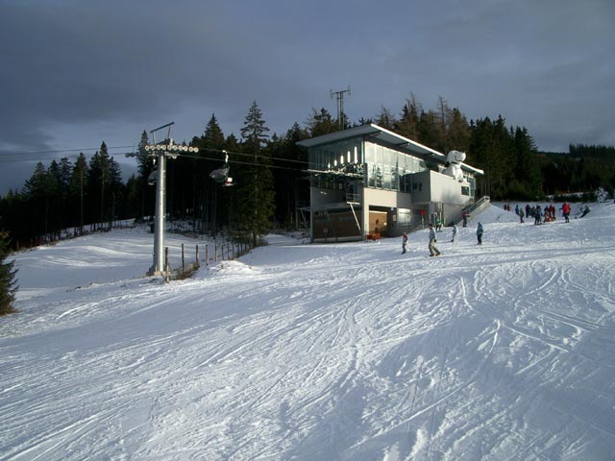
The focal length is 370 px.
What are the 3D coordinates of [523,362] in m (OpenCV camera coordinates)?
(3.11, 1.90, 5.40)

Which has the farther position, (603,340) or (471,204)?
(471,204)

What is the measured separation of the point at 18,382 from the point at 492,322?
8409 mm

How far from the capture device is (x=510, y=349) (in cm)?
592

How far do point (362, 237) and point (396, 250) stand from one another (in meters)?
9.96

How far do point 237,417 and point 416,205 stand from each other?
117 feet

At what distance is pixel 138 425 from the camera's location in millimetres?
4328

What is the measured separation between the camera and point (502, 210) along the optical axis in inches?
1636

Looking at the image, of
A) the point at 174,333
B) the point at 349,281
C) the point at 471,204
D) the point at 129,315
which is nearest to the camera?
the point at 174,333

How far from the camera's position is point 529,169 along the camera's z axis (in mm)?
63875

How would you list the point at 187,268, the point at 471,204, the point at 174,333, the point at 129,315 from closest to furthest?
1. the point at 174,333
2. the point at 129,315
3. the point at 187,268
4. the point at 471,204

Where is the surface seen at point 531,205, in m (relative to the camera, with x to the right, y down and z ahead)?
(28.57, -3.24, 47.75)

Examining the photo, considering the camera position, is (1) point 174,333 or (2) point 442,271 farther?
(2) point 442,271

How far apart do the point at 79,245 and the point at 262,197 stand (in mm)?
19683

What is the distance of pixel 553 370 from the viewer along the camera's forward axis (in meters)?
5.07

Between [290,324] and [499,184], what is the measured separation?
62045 mm

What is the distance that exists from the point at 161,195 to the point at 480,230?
17.3 m

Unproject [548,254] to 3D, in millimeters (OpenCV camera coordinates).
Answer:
(10055, 983, 15664)

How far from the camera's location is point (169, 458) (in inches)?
144

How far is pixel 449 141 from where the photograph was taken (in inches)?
2219

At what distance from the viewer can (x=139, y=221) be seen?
62938 millimetres

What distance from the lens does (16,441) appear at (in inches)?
165
